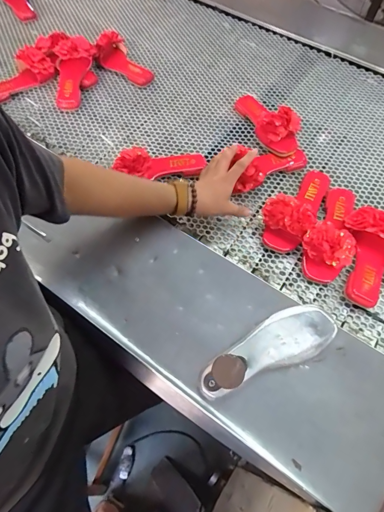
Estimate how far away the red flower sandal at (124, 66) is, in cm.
96.5
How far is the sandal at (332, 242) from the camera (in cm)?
67.8
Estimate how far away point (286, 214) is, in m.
0.673
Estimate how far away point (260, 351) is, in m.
0.484
